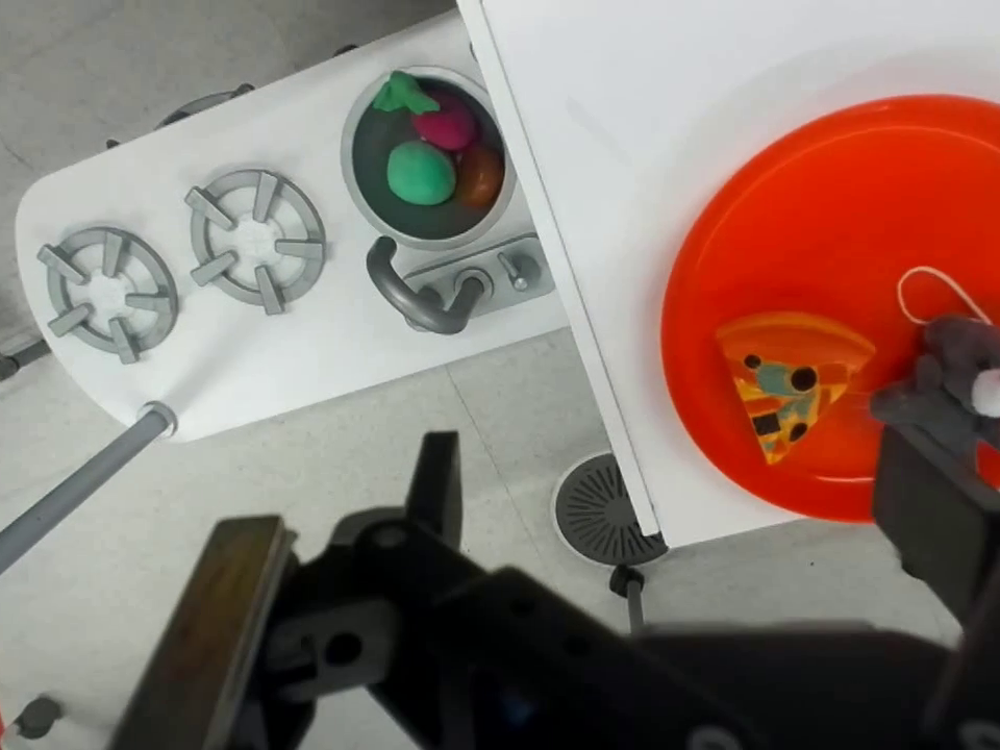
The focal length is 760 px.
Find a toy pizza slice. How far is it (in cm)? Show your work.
Location: (796, 357)
Edges: (740, 398), (869, 341)
Apparent size = sqrt((869 - 740)^2 + (398 - 341)^2) = 141 px
Physical size: about 5.7 cm
Depth = focal length * physical size / apparent size = 760 * 5.7 / 141 = 30.7 cm
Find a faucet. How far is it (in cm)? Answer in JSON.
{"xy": [434, 319], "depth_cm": 59.0}
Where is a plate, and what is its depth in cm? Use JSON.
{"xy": [921, 180], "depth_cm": 30.9}
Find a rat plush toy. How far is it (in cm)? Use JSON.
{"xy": [963, 394], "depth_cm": 30.6}
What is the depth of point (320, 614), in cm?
11.0
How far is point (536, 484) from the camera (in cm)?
137.3
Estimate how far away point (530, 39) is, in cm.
31.0
